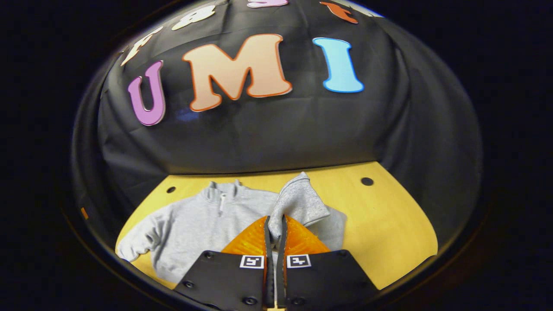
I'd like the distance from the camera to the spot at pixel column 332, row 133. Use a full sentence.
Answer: The spot at pixel column 332, row 133 sits 509 millimeters from the camera.
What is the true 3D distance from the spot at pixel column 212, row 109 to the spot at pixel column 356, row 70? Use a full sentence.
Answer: The real-world distance between the spot at pixel column 212, row 109 and the spot at pixel column 356, row 70 is approximately 575 millimeters.
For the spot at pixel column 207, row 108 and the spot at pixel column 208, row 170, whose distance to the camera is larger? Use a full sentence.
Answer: Out of the spot at pixel column 207, row 108 and the spot at pixel column 208, row 170, the one further from the camera is the spot at pixel column 208, row 170.
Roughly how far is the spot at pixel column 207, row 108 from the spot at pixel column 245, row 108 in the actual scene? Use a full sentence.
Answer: The actual distance between the spot at pixel column 207, row 108 and the spot at pixel column 245, row 108 is close to 143 millimeters.
